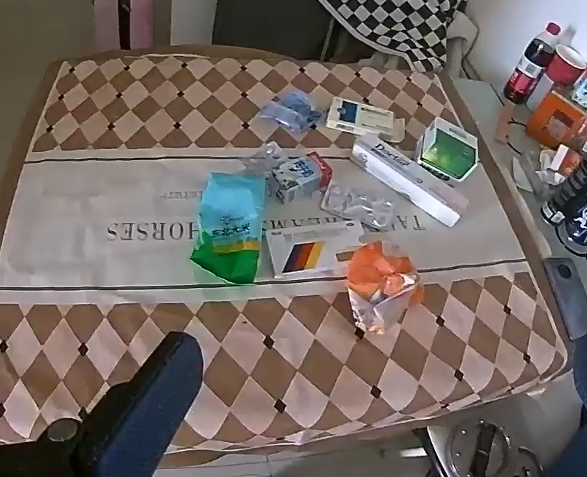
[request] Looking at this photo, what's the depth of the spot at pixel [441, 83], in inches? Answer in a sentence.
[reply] The spot at pixel [441, 83] appears at a camera distance of 37.4 inches.
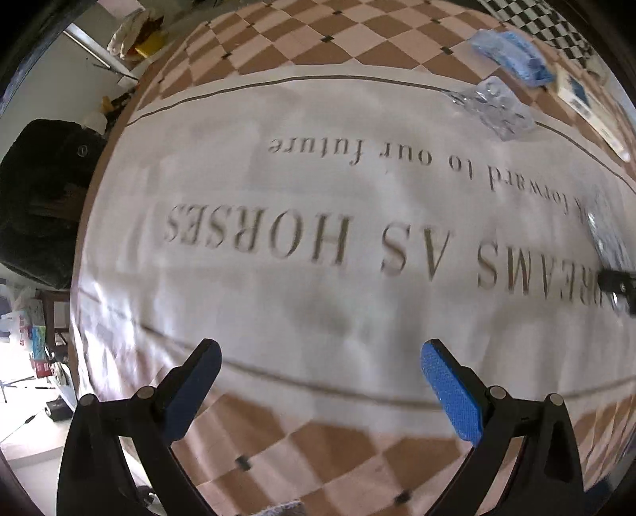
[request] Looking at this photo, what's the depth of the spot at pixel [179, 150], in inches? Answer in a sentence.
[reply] The spot at pixel [179, 150] appears at a camera distance of 6.9 inches.
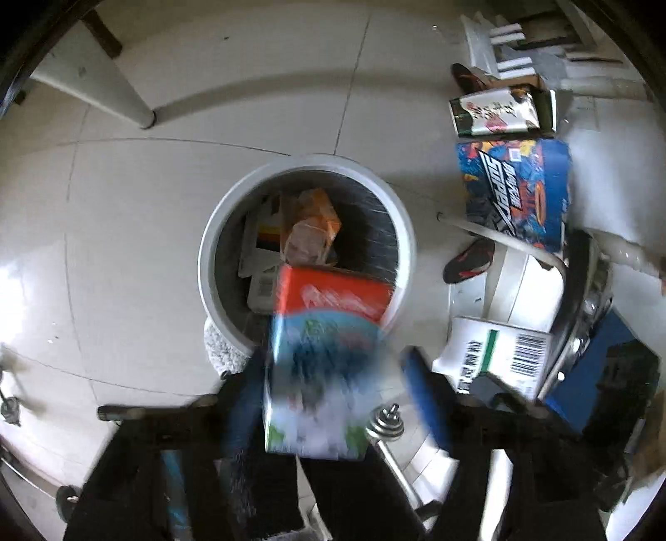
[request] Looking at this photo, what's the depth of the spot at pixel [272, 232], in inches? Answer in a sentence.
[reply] The spot at pixel [272, 232] appears at a camera distance of 13.3 inches.
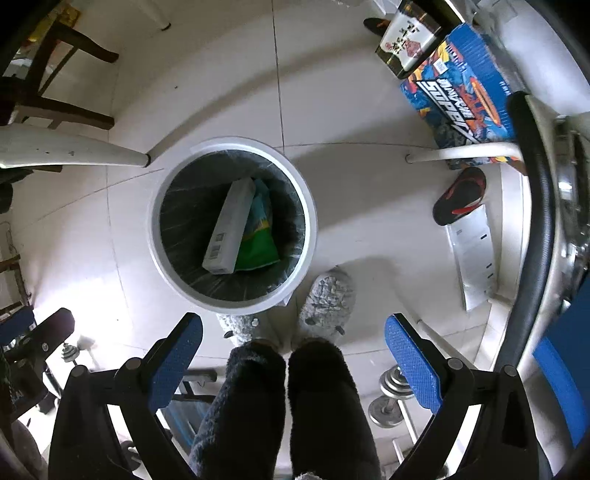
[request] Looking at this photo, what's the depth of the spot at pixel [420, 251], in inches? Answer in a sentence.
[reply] The spot at pixel [420, 251] appears at a camera distance of 22.2 inches.
